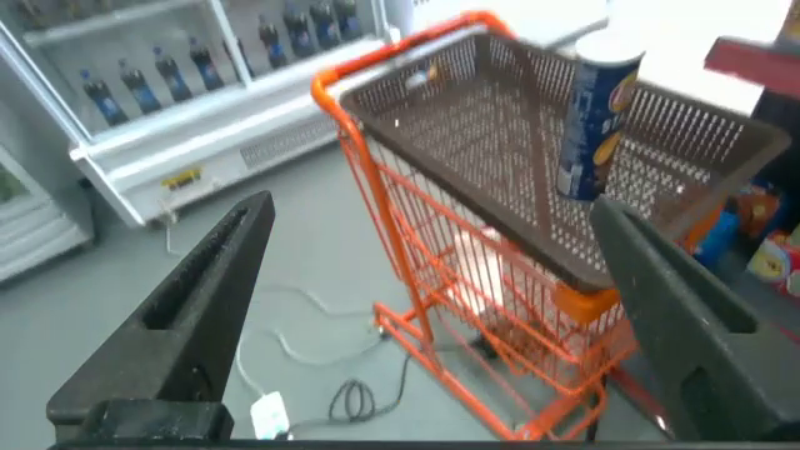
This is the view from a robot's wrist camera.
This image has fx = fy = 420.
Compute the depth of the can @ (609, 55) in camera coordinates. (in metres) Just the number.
0.433
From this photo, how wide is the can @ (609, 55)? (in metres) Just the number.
0.062
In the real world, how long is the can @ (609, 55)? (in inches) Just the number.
8.1
